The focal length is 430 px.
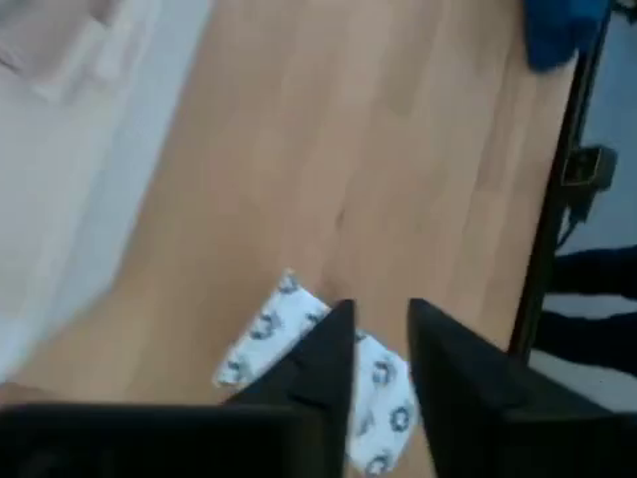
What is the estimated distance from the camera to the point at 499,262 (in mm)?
489

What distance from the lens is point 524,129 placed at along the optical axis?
0.505 metres

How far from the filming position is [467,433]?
0.064 metres

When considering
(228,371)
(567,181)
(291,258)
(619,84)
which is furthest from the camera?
(619,84)

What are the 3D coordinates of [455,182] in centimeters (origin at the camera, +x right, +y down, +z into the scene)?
(15.4, -6.3, 47.9)

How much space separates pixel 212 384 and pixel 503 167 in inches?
15.54

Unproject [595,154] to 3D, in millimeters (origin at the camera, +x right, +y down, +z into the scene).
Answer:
(304, -93, 463)

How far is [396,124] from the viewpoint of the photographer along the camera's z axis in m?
0.464

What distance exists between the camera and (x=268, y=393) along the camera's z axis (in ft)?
0.198

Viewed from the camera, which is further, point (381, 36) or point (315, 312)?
point (381, 36)

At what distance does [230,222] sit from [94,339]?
15.8cm

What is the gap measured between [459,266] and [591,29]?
29.7cm

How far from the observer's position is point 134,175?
0.396m

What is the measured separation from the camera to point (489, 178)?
49.0cm

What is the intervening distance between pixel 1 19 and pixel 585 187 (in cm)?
59.2

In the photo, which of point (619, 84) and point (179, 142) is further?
point (619, 84)

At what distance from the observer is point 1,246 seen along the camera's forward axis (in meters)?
0.367

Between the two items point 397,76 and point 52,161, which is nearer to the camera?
point 52,161

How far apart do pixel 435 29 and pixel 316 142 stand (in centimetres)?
19.5

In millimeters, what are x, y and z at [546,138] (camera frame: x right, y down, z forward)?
(275, -121, 512)

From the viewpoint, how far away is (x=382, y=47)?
0.463 meters

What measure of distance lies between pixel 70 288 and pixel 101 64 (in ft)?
0.668

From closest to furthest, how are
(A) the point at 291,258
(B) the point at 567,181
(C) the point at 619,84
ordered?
(A) the point at 291,258 → (B) the point at 567,181 → (C) the point at 619,84
